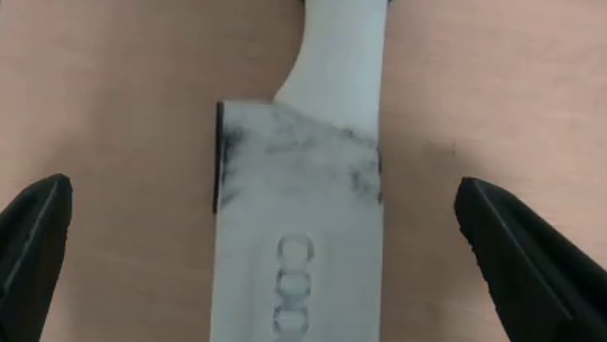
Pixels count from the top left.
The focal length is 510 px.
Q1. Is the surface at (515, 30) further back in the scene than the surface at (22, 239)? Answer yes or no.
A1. yes

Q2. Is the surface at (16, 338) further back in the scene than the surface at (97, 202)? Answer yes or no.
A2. no

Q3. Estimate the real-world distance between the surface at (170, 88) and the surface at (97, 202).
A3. about 4.2cm

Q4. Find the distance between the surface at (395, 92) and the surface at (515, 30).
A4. about 4.6cm

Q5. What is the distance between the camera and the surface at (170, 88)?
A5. about 15.8cm

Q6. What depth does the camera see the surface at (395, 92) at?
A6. about 17.0cm

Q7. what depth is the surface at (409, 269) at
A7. about 15.6cm

